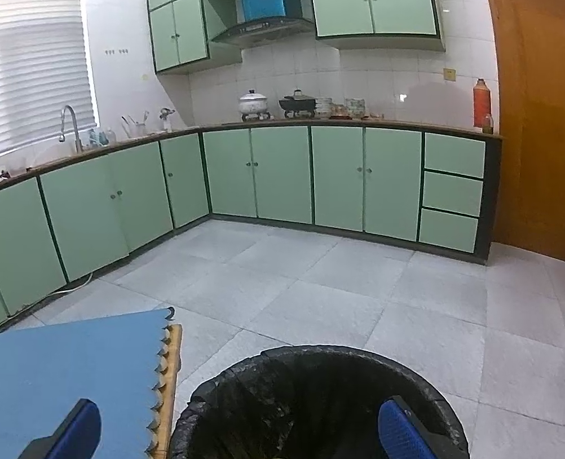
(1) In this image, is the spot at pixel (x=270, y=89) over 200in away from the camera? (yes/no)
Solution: No
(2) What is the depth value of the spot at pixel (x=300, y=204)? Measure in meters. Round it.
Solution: 2.45m
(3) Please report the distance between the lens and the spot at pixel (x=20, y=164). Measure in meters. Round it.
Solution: 1.51m
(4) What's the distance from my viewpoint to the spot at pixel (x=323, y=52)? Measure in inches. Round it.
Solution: 99in
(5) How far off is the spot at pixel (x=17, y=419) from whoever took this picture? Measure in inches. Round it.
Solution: 13in
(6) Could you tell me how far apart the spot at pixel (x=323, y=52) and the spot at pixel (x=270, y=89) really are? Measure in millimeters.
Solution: 581mm
